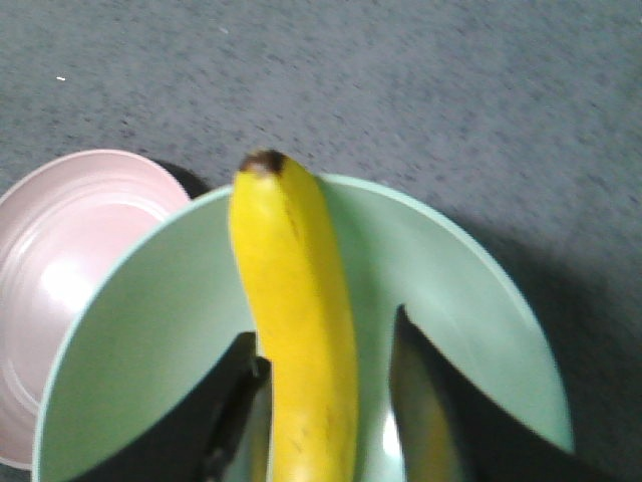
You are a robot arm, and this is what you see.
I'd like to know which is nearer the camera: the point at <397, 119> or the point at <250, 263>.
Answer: point at <250, 263>
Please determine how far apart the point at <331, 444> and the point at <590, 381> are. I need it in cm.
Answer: 12.4
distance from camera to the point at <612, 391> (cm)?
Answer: 22.7
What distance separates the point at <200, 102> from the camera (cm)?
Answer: 35.0
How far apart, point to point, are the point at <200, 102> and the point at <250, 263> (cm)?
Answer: 20.6
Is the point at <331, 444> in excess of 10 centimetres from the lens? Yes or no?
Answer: Yes
